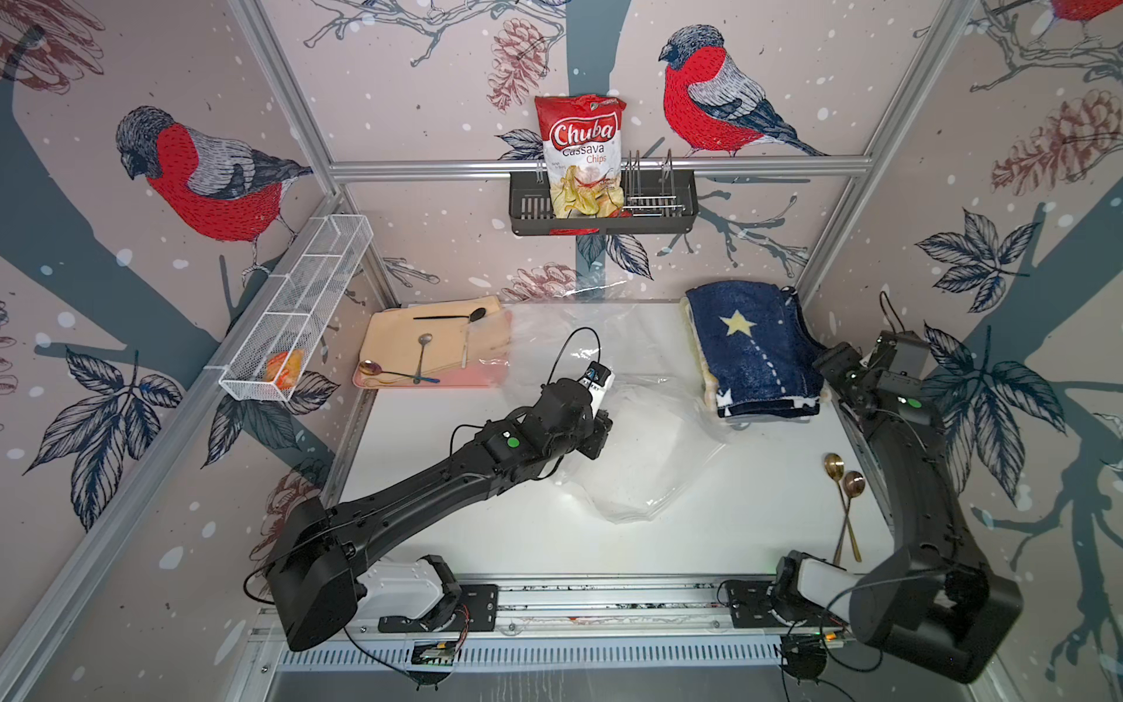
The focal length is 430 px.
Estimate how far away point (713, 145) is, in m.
0.96
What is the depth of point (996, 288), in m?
0.69
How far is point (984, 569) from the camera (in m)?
0.40
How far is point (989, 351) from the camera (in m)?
0.71
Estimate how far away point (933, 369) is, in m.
0.81
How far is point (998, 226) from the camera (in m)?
0.68
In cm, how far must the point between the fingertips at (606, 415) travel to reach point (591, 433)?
10.1
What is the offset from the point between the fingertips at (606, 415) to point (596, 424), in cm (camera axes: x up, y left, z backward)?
0.5, 2.2, 10.2
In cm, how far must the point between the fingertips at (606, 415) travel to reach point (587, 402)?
20.5
